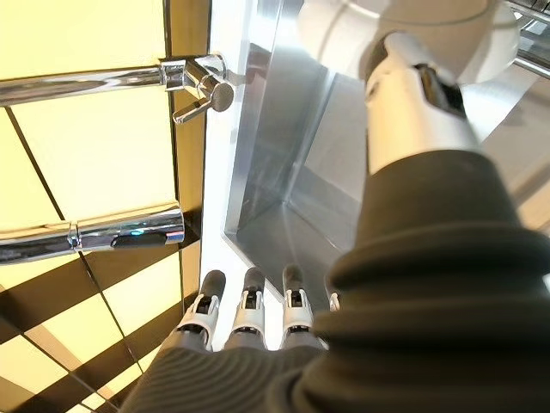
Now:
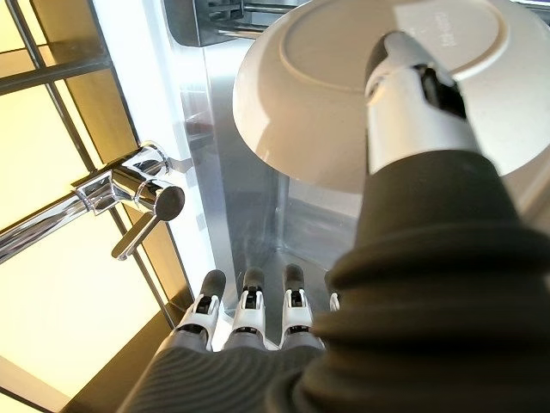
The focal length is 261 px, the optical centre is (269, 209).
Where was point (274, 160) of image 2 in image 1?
[313, 52]
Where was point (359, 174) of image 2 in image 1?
[360, 64]
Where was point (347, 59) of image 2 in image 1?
out of view
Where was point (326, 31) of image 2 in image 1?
out of view
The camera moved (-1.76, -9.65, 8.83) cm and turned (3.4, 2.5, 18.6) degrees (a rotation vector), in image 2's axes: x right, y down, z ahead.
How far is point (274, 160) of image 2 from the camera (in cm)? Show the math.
Same point in image 1: (313, 52)
Lens distortion: small
Without the rotation = (313, 52) rotated by (-3.4, -2.5, -18.6) degrees = (252, 69)
Parallax in y = 69 − 160 = -91 px
Pixels from centre = 69 − 209 = -140 px
Depth = (focal length × move down − pixels from centre × move ahead) / parallax = (261 × (-9.65) − (-140) × 8.83) / (-91) = (-2518.65 − (-1236.2)) / (-91) = -1282.45 / (-91) = 14.1 cm
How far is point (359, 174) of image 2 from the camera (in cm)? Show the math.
Same point in image 1: (360, 64)
Lens distortion: small
Without the rotation = (360, 64) rotated by (-3.4, -2.5, -18.6) degrees = (299, 66)
Parallax in y = 66 − 174 = -108 px
Pixels from centre = 66 − 209 = -143 px
Depth = (focal length × move down − pixels from centre × move ahead) / parallax = (261 × (-9.65) − (-143) × 8.83) / (-108) = (-2518.65 − (-1262.69)) / (-108) = -1255.96 / (-108) = 11.6 cm
